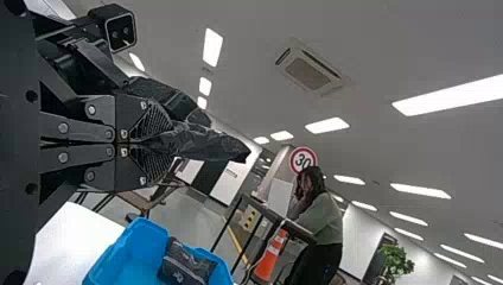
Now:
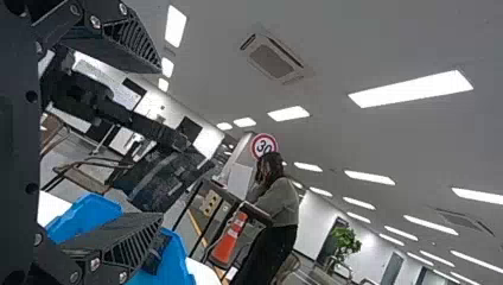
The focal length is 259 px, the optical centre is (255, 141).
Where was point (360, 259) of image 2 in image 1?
[413, 281]
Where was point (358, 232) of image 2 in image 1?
[410, 250]
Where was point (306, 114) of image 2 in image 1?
[346, 125]
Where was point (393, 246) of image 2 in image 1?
[453, 268]
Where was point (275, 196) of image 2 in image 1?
[317, 213]
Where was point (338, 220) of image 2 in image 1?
[385, 236]
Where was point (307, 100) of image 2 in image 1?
[346, 110]
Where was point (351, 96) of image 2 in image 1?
[395, 105]
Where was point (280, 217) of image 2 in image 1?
[323, 235]
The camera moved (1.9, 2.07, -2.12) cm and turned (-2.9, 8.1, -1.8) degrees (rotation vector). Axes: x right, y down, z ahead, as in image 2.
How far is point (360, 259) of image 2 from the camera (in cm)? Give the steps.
Same point in image 1: (413, 281)
Lens distortion: small
Without the rotation = (413, 281) rotated by (2.9, -8.1, 1.8) degrees = (360, 260)
Disparity in y = 260 − 259 = 1 px, too small to triangulate
Depth ≈ 671.0 cm
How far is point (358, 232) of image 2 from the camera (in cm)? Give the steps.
Same point in image 1: (410, 250)
Lens distortion: small
Without the rotation = (410, 250) rotated by (2.9, -8.1, 1.8) degrees = (359, 232)
Disparity in x = 359 − 358 = 1 px, too small to triangulate
Depth ≈ 706.8 cm
